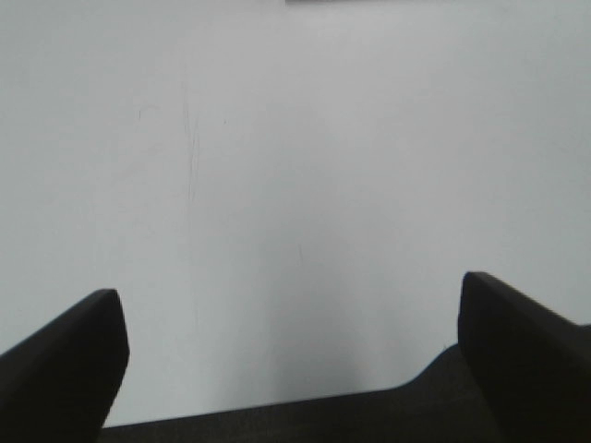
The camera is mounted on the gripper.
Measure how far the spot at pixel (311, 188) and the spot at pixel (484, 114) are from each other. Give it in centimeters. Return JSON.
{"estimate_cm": 16.2}
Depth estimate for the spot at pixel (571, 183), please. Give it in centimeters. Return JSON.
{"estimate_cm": 36.5}
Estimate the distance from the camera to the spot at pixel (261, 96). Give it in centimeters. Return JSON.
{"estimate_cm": 39.1}
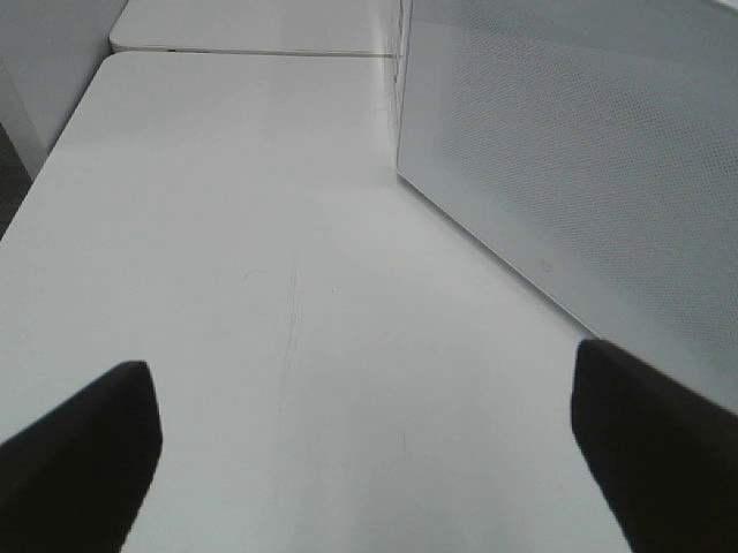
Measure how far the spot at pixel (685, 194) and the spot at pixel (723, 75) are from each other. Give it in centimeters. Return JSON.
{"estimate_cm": 6.7}
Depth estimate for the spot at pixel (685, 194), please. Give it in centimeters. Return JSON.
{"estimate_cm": 31.4}
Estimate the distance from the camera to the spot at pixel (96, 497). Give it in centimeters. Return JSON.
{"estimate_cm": 9.6}
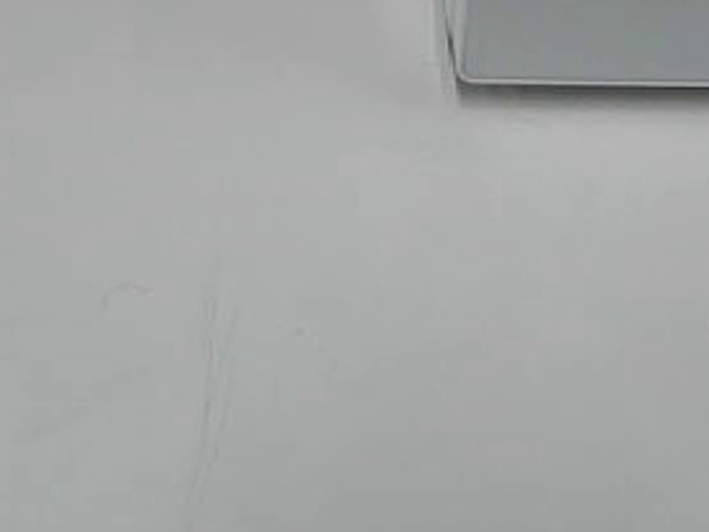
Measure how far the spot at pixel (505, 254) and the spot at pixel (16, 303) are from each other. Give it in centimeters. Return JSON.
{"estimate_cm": 18.2}
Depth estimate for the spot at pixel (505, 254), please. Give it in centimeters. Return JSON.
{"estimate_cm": 48.1}
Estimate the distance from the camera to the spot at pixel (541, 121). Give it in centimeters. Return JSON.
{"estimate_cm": 53.0}
